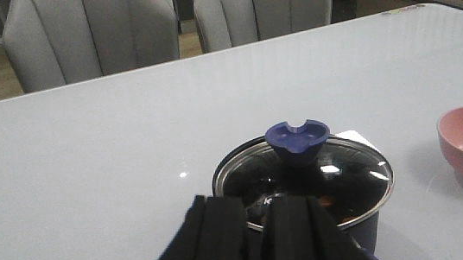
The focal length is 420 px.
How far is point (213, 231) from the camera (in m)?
0.098
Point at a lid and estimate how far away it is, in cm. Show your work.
Pixel: (350, 177)
Edge pixels: (213, 184), (392, 180)
Apparent span = sqrt((392 - 213)^2 + (184 - 180)^2) = 179 px
Physical span: about 16.8 cm
Depth = focal length * physical span / apparent span = 420 * 16.8 / 179 = 39.4 cm
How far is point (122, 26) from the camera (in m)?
1.272
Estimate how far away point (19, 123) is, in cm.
74.3
